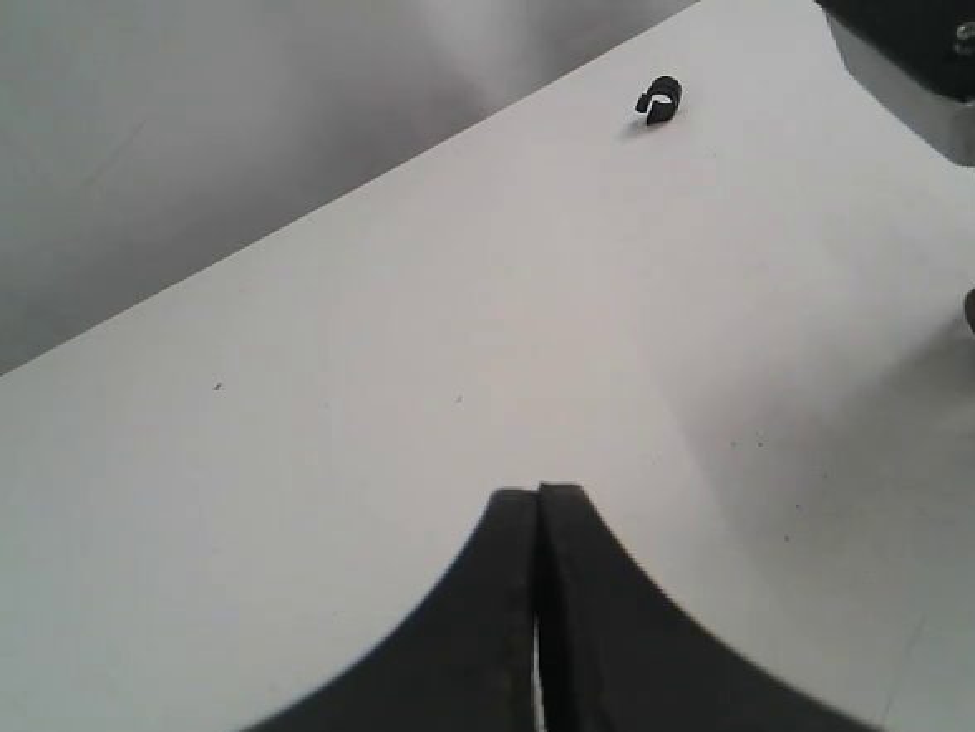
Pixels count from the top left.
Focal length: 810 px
> How far must you still advance to be level with the black clip near [660, 100], in centimetres? Tell me briefly.
43.8 centimetres forward.
> My fingers vs the black clip near [660, 100]: how far apart, left to right, in centimetres? Tell me briefly.
8.2 centimetres to the right or so.
> In the camera on the hand, the black clip near [660, 100] is how much up or down from the gripper center line, in centimetres? Answer in a sentence.
I'd say 4.5 centimetres up.
